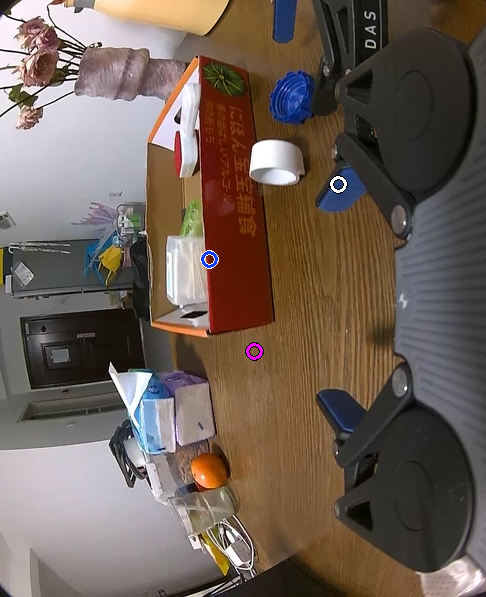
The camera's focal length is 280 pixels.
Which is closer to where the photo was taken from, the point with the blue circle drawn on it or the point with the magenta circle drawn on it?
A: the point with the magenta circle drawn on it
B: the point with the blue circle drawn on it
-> B
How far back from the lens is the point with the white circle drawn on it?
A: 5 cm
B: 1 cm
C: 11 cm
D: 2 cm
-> C
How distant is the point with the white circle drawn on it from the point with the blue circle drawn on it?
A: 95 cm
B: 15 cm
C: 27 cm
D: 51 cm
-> B
